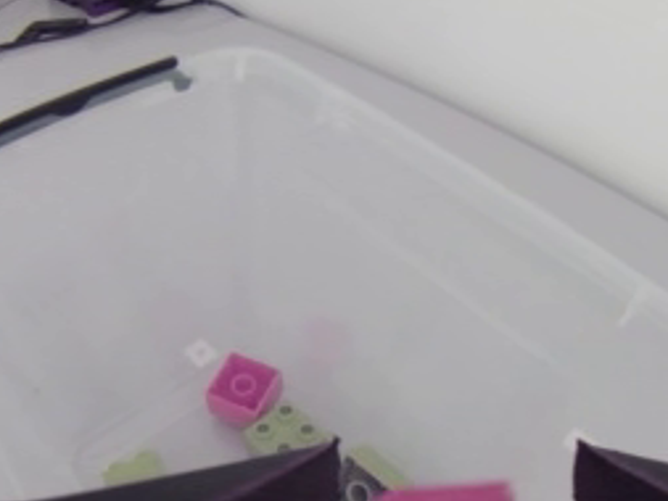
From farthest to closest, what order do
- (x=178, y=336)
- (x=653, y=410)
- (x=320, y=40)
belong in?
(x=320, y=40)
(x=178, y=336)
(x=653, y=410)

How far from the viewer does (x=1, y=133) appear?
21.1 cm

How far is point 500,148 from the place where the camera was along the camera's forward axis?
554mm

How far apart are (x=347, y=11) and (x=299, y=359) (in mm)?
491

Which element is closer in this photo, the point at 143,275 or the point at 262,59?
the point at 262,59

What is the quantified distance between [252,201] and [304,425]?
0.114 meters

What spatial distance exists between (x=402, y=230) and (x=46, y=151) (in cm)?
15.1

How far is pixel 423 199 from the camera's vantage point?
21.4 cm

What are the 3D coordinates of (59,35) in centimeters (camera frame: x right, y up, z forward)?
(-41.6, 31.5, 78.2)

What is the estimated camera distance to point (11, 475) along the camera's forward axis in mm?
291

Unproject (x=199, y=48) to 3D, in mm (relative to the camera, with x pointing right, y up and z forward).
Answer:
(-178, 254, 723)

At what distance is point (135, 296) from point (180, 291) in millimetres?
26

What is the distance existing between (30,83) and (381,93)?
437 millimetres

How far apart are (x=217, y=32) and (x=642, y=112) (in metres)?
0.546

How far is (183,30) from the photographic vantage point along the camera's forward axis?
2.541 feet

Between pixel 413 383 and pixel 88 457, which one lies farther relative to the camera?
pixel 88 457

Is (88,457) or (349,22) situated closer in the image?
(88,457)

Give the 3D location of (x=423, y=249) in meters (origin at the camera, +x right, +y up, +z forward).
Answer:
(0.033, 0.001, 0.220)

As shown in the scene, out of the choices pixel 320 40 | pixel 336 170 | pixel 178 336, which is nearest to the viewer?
pixel 336 170

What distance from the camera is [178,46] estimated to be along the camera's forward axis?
0.730m

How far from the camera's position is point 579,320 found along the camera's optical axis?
0.579ft

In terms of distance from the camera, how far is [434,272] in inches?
8.60

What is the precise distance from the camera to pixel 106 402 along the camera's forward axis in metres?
0.332
